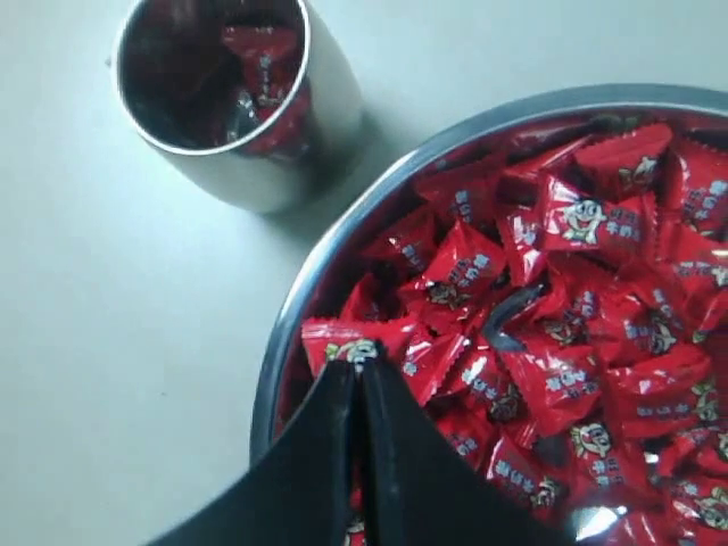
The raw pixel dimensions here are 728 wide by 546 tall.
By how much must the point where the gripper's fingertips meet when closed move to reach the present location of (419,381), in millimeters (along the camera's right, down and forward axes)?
(20, 14, 76)

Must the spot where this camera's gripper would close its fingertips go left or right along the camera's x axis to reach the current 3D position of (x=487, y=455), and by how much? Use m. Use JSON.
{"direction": "right", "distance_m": 0.042}

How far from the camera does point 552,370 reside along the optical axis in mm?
190

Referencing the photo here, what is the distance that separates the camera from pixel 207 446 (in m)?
0.230

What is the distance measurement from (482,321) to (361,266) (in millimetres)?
48

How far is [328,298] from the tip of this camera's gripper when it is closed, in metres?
0.081

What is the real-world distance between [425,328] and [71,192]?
0.182 metres

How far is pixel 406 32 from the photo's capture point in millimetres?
243

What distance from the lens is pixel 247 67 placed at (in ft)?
0.708

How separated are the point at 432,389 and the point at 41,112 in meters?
0.234

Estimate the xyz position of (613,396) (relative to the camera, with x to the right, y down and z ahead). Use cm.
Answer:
(7.8, 4.6, 17.5)

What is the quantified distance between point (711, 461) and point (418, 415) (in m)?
0.133

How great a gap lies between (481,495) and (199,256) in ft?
0.654

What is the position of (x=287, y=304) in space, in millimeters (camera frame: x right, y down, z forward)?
(-26, 19, 195)

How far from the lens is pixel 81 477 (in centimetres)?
24.0

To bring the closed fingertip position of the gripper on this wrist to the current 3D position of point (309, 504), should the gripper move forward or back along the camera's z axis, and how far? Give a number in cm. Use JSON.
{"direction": "back", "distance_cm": 5.4}

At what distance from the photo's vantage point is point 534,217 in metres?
0.195

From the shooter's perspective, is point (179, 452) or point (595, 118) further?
point (179, 452)

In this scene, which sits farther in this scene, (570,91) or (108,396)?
(108,396)

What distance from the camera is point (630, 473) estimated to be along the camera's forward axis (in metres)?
0.179

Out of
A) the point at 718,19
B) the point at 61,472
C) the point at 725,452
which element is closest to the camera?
the point at 725,452

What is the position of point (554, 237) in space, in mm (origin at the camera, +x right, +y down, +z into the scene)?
(64, -4, 187)

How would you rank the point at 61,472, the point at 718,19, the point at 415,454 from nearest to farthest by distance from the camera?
the point at 415,454, the point at 718,19, the point at 61,472

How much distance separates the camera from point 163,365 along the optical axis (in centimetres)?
24.1

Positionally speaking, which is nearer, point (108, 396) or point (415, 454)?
point (415, 454)

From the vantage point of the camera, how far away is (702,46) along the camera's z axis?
8.43 inches

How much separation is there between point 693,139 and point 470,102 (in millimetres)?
83
